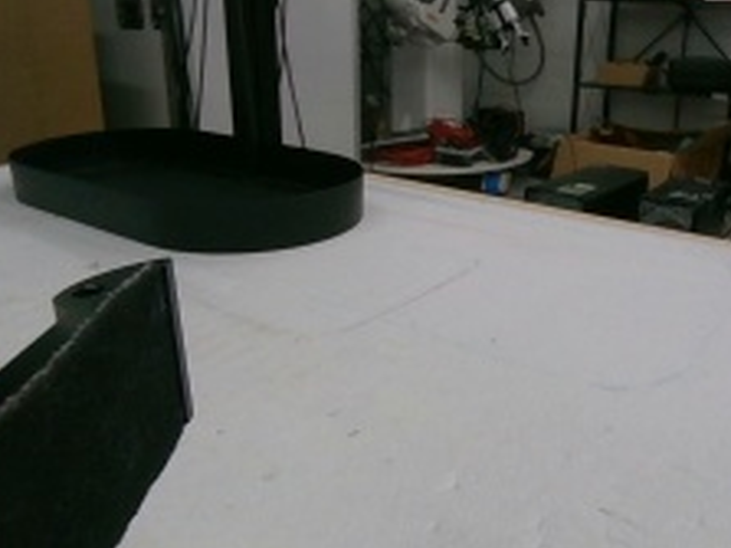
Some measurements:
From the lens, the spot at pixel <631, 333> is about 0.303 metres away.
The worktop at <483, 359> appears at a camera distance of 0.285 metres.
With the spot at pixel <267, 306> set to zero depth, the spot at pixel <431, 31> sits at 2.487 metres.
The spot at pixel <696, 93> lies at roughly 2.754 metres from the camera.
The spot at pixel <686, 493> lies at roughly 0.202 metres from the camera.
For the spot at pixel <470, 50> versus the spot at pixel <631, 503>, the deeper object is the spot at pixel <470, 50>.
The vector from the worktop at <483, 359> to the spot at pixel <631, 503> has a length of 0.096 metres.
